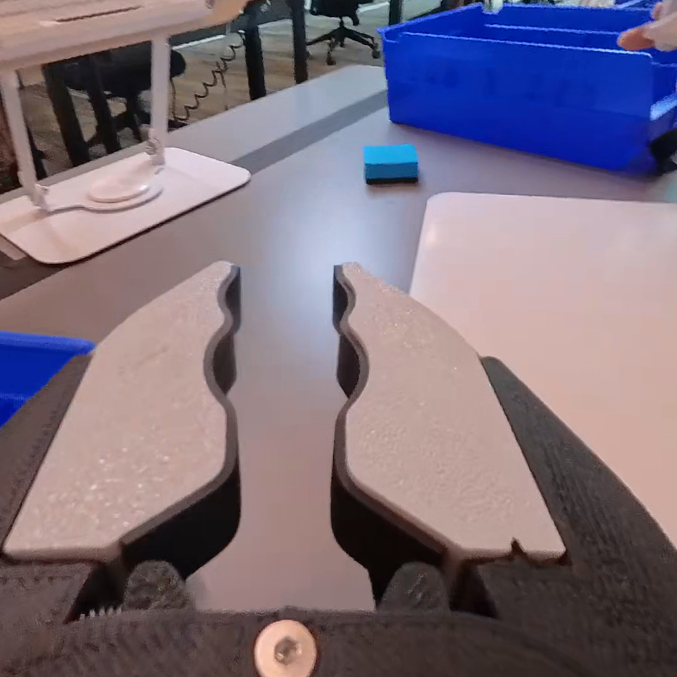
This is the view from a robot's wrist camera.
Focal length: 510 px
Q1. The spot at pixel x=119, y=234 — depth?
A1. From where the picture was taken, the spot at pixel x=119, y=234 is about 0.416 m away.

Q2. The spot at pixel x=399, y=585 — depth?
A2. From where the picture was taken, the spot at pixel x=399, y=585 is about 0.062 m away.

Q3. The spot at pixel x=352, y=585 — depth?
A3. From where the picture was taken, the spot at pixel x=352, y=585 is about 0.208 m away.

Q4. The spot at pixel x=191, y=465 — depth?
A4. From where the picture was taken, the spot at pixel x=191, y=465 is about 0.073 m away.

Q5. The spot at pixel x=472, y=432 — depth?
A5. From where the picture was taken, the spot at pixel x=472, y=432 is about 0.083 m away.

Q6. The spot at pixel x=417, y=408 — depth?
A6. From where the picture was taken, the spot at pixel x=417, y=408 is about 0.087 m away.

